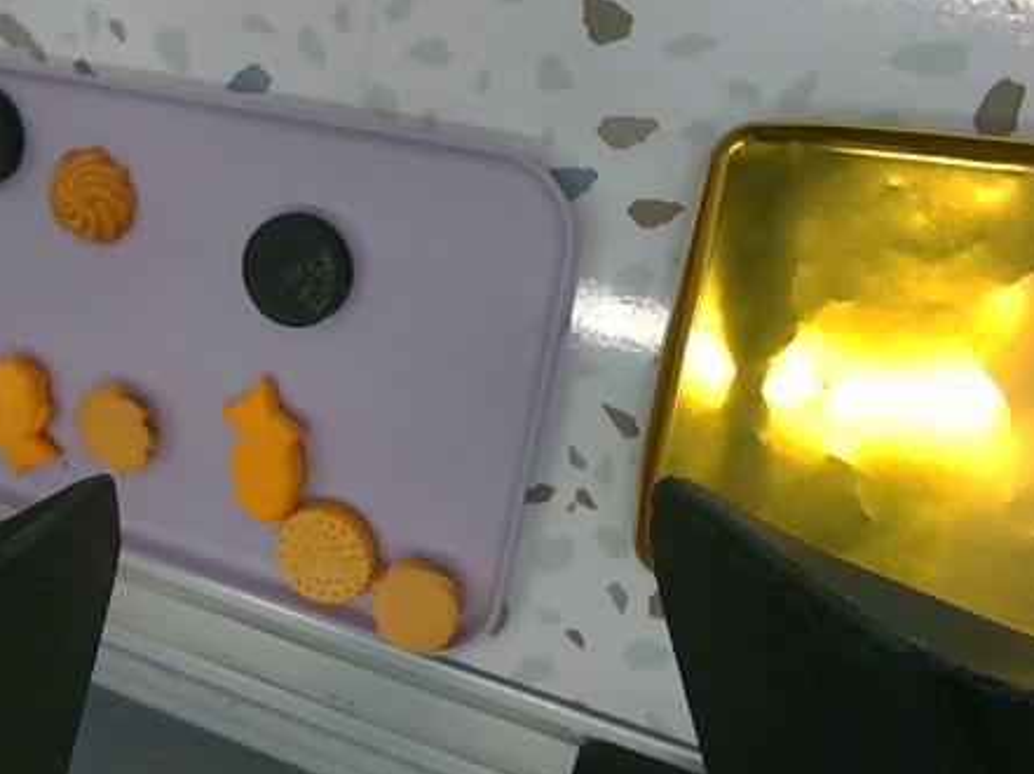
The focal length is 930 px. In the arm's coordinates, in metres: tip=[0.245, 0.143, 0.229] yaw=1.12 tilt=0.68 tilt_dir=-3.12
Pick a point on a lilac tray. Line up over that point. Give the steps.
Lilac tray: at (491, 277)
Where the gripper would land: (591, 280)
Error right in the picture: about -0.038 m
Error up in the picture: about -0.001 m
Picture right, in the arm's axes = (cos(yaw), sin(yaw)) = (cos(1.12), sin(1.12)) = (0.436, 0.900)
Picture up, in the arm's axes = (-sin(yaw), cos(yaw)) = (-0.900, 0.436)
Move = error right * picture right + error up * picture up = -0.038 * (0.436, 0.900) + (-0.001) * (-0.900, 0.436) = (-0.016, -0.035) m
New position = tip + move = (0.245, 0.143) + (-0.016, -0.035) = (0.229, 0.108) m
Length of the move = sqrt((-0.016)^2 + (-0.035)^2) = 0.038 m
Already lined up (within 0.02 m)? 0.038 >= 0.02, so no
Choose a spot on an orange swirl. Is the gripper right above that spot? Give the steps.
Orange swirl: at (92, 193)
Where the gripper would land: (591, 280)
Error right in the picture: about -0.211 m
Error up in the picture: about 0.029 m
Picture right, in the arm's axes = (cos(yaw), sin(yaw)) = (cos(1.12), sin(1.12)) = (0.436, 0.900)
Picture up, in the arm's axes = (-sin(yaw), cos(yaw)) = (-0.900, 0.436)
Move = error right * picture right + error up * picture up = -0.211 * (0.436, 0.900) + 0.029 * (-0.900, 0.436) = (-0.118, -0.177) m
New position = tip + move = (0.245, 0.143) + (-0.118, -0.177) = (0.127, -0.034) m
Length of the move = sqrt((-0.118)^2 + (-0.177)^2) = 0.213 m
Lined up (within 0.02 m)? 0.213 >= 0.02, so no
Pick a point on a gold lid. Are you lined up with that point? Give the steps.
Gold lid: at (892, 395)
Where the gripper would land: (591, 280)
Error right in the picture: about 0.106 m
Error up in the picture: about -0.034 m
Picture right, in the arm's axes = (cos(yaw), sin(yaw)) = (cos(1.12), sin(1.12)) = (0.436, 0.900)
Picture up, in the arm's axes = (-sin(yaw), cos(yaw)) = (-0.900, 0.436)
Move = error right * picture right + error up * picture up = 0.106 * (0.436, 0.900) + (-0.034) * (-0.900, 0.436) = (0.077, 0.081) m
New position = tip + move = (0.245, 0.143) + (0.077, 0.081) = (0.322, 0.224) m
Length of the move = sqrt(0.077^2 + 0.081^2) = 0.112 m
Lined up (within 0.02 m)? 0.112 >= 0.02, so no
